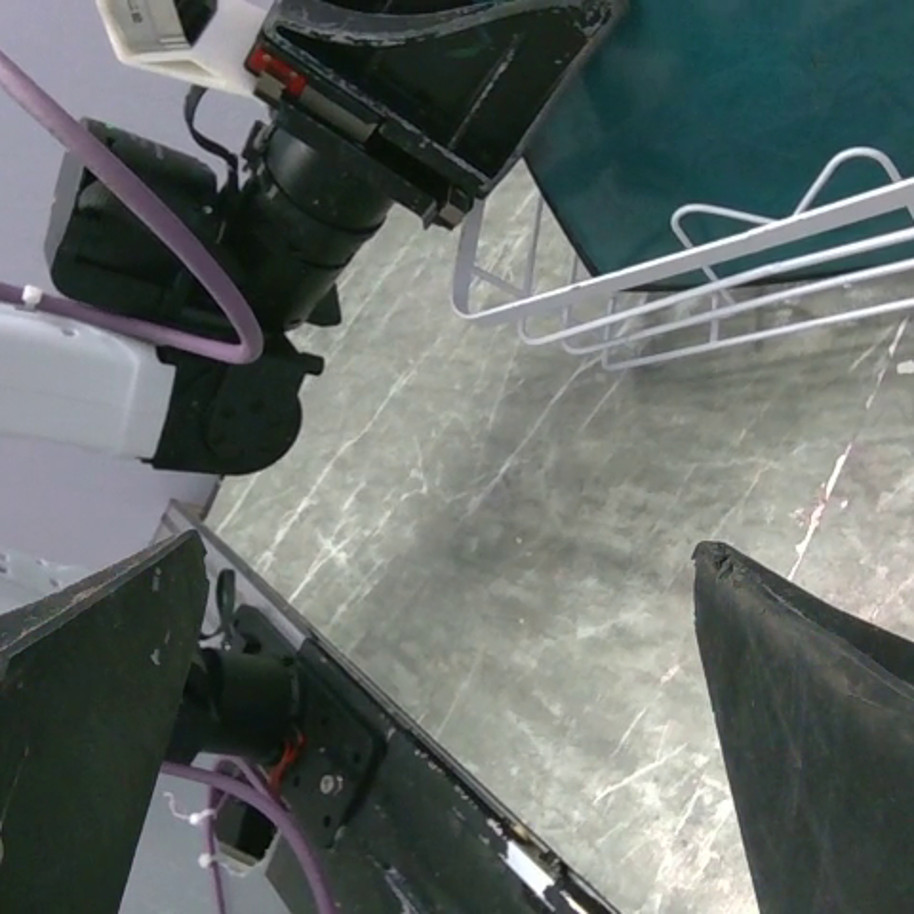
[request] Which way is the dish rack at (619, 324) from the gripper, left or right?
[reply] right
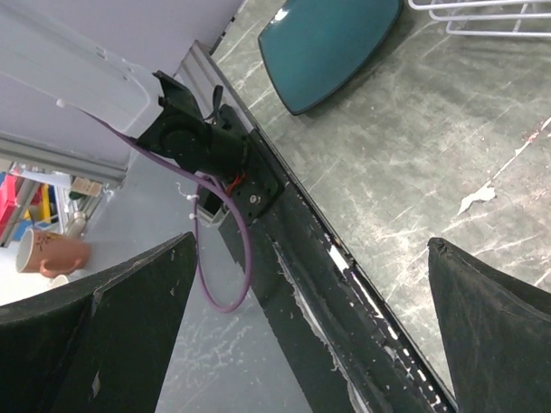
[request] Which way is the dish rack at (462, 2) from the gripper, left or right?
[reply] right
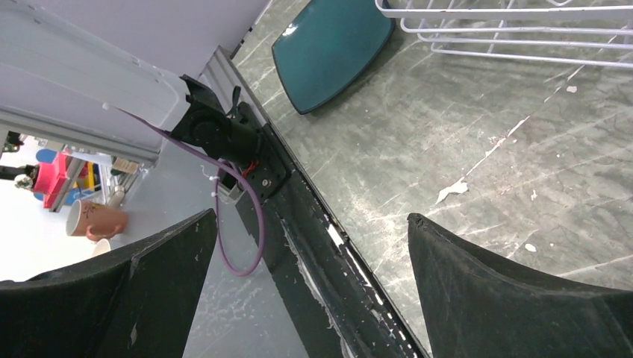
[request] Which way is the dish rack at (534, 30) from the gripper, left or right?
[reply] right
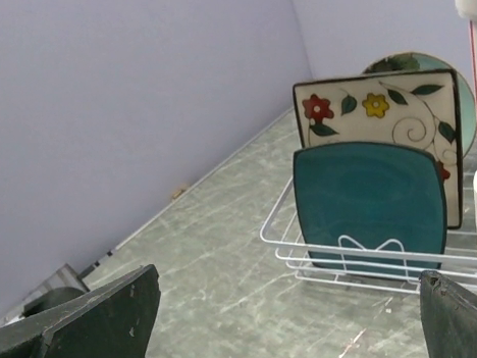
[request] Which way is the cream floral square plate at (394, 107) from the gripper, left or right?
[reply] right
